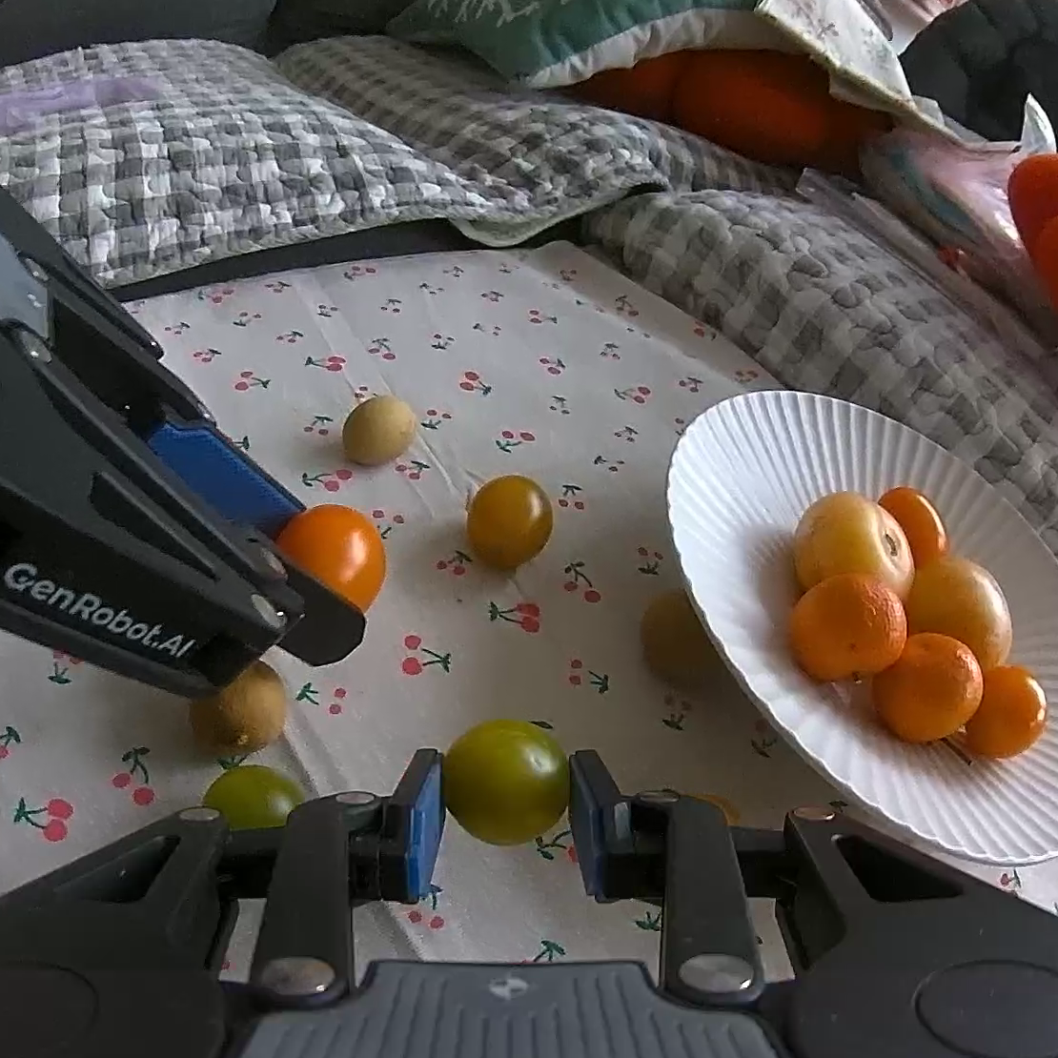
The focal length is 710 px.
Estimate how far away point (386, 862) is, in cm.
9.7
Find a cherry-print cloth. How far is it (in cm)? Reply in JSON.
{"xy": [512, 357], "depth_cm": 32.2}
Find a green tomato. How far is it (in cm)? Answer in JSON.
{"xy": [507, 782], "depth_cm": 13.2}
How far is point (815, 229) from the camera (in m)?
0.376
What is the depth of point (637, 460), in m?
0.291
